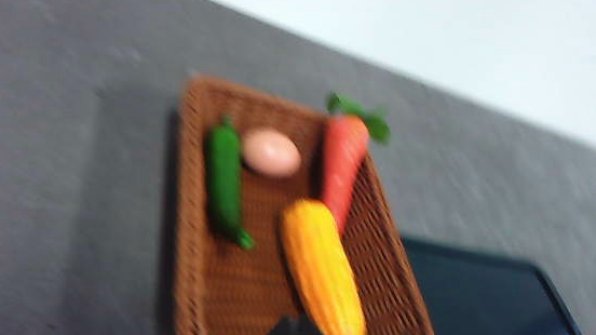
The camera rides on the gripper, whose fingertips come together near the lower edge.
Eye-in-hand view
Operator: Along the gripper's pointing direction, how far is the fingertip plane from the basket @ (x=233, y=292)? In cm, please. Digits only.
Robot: 23.4
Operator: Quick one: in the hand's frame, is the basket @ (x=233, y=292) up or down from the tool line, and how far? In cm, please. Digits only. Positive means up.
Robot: -12.4
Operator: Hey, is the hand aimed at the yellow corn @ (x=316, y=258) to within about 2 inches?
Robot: No.
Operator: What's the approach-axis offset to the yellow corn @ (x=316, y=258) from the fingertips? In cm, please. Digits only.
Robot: 24.5
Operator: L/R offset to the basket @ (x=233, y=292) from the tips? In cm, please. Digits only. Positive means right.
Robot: -5.0
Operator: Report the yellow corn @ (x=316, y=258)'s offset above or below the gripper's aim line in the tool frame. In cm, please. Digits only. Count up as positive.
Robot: -10.0
